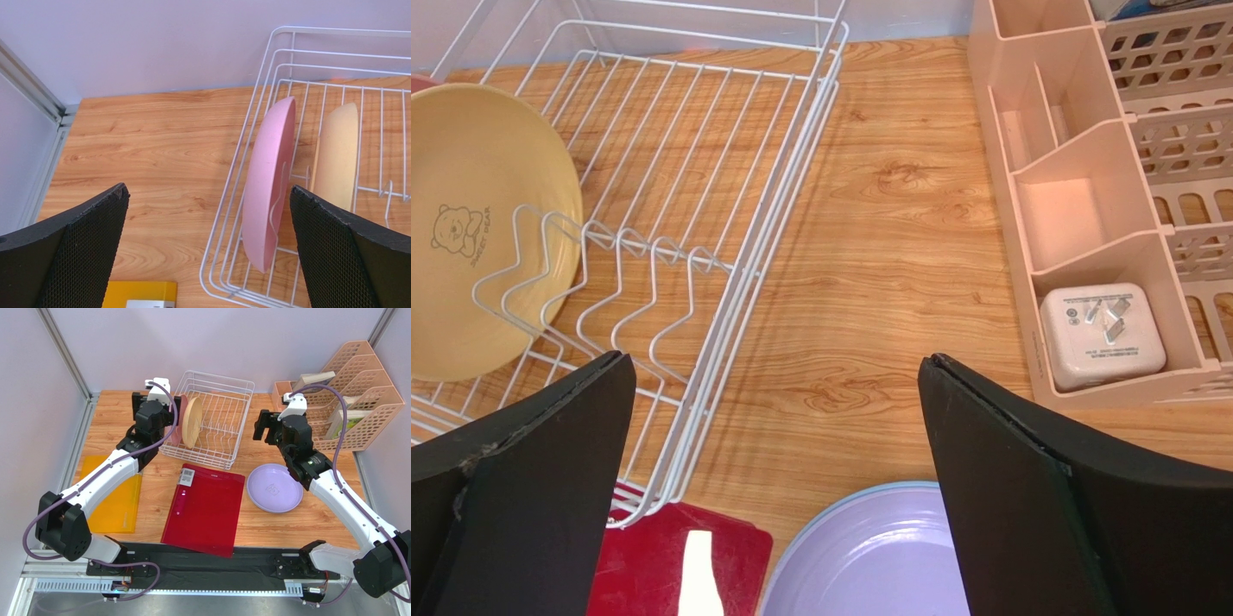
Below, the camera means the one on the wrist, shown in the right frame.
### From the tips of the fingers, how far is it to the lilac plate located at (864, 565), in millimeters? A rough figure will do. Just the number.
247

### How far forward of the tool tip is the tan-yellow plate located at (450, 229), along the tool axis, in millimeters? A rough figure will do. Just the number.
195

### I need to line up with the tan-yellow plate located at (450, 229). How far sideways, in millimeters? A rough figure will do. Just the number. Use signs: + is left.
220

